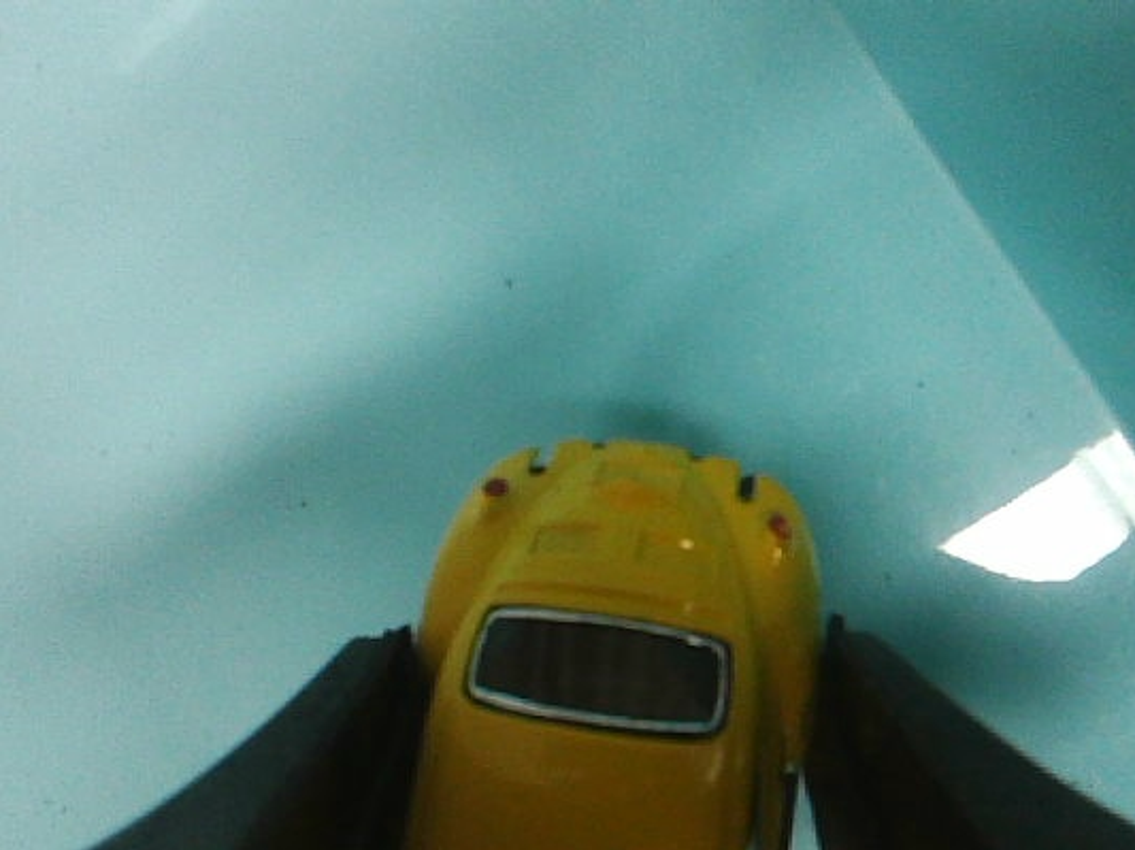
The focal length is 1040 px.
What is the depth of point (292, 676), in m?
0.171
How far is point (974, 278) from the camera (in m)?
0.148
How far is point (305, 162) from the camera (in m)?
0.163
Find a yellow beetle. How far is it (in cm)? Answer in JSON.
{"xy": [620, 627], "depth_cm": 10.3}
